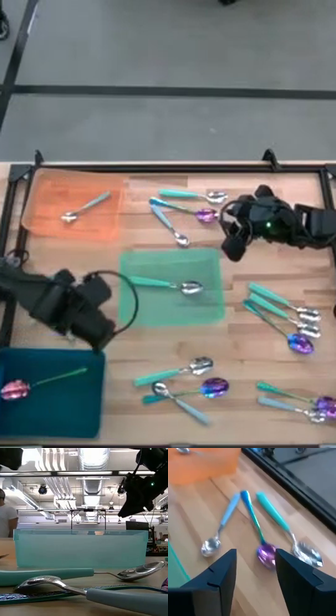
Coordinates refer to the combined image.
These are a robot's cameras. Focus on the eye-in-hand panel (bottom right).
> Would the purple-headed spoon @ column 267, row 553 remain out ahead of the end effector after it moves 7 centimetres forward?
yep
> How far must I translate sideways so my jaws align with the purple-headed spoon @ column 267, row 553?
right 2.4 centimetres
